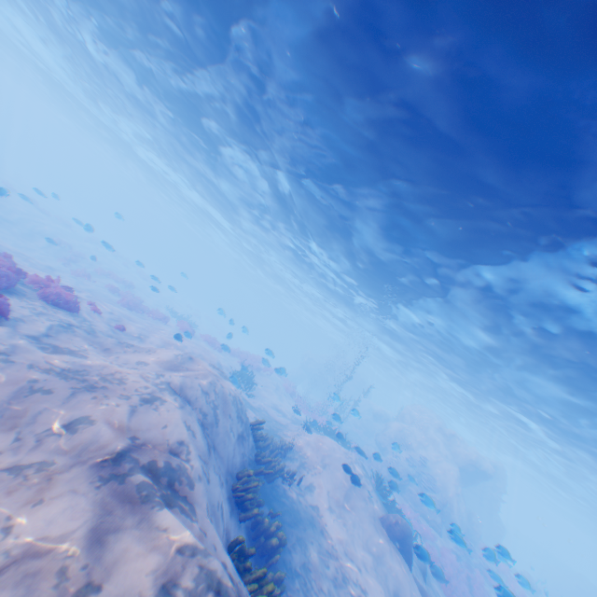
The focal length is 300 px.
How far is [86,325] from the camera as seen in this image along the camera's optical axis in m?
10.4

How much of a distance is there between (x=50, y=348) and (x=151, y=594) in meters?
6.69

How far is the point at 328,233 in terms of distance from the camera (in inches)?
758

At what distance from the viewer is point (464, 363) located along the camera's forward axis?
74.6 feet

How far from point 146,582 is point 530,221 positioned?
11288 mm

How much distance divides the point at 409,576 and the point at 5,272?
58.7 feet

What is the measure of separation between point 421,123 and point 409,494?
24.7 m

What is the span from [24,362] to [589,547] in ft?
388

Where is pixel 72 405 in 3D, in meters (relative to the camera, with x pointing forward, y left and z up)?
(5.08, 3.85, -1.82)

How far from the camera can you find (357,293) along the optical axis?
2581 centimetres

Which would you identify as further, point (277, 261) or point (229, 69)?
point (277, 261)

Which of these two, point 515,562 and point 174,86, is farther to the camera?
point 515,562

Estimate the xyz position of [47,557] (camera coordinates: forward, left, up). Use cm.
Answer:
(282, 237, -244)

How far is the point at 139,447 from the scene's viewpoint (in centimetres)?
469

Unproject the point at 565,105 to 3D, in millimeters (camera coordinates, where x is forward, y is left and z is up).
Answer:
(6039, -5407, 3897)

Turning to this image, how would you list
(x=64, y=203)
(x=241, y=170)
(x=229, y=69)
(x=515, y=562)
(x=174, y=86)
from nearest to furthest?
(x=229, y=69), (x=174, y=86), (x=241, y=170), (x=515, y=562), (x=64, y=203)

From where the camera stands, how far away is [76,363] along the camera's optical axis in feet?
22.1

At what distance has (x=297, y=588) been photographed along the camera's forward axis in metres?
8.01

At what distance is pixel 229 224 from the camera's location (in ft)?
123

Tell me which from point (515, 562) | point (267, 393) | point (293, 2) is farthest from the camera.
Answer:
point (515, 562)

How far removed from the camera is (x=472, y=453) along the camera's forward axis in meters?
28.2

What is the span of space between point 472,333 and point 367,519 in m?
11.4

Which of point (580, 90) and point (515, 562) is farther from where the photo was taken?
point (515, 562)
